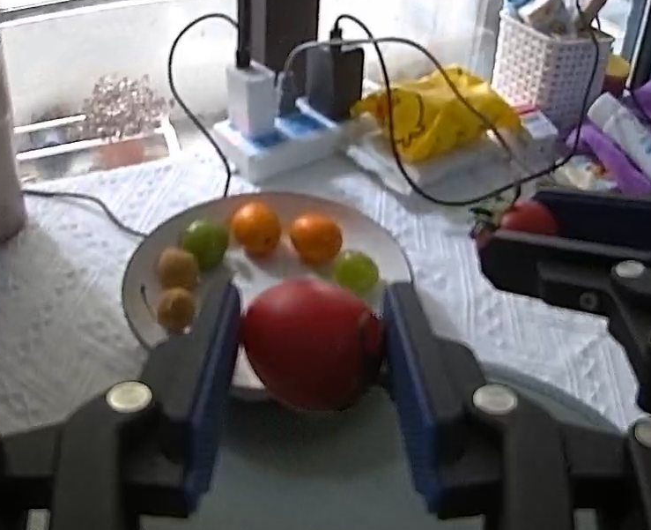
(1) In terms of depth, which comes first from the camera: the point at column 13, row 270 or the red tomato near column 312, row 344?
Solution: red tomato near column 312, row 344
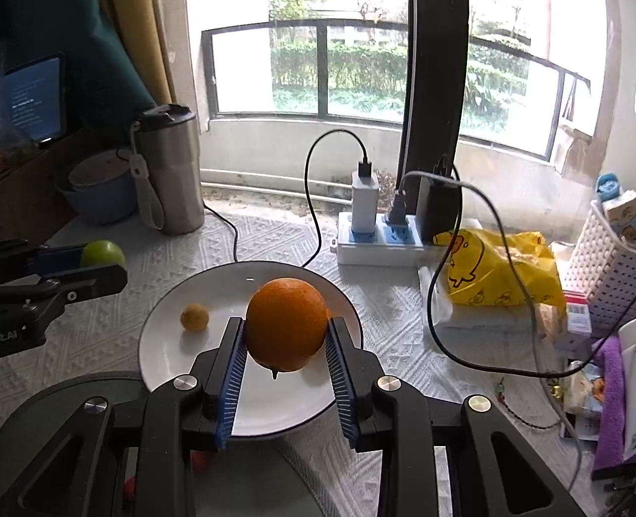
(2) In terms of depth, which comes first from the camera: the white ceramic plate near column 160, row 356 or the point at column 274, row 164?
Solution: white ceramic plate near column 160, row 356
